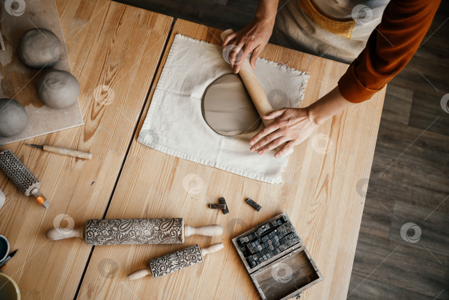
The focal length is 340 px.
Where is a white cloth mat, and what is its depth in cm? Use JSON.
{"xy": [187, 117], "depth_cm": 89.1}
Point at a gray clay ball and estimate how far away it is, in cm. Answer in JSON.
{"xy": [58, 89], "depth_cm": 79.7}
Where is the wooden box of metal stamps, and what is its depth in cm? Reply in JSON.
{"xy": [276, 259], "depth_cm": 80.9}
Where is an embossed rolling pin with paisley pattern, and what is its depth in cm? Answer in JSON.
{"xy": [133, 231], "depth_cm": 77.4}
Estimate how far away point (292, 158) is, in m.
0.885
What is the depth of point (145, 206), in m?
0.833
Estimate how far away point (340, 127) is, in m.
0.900
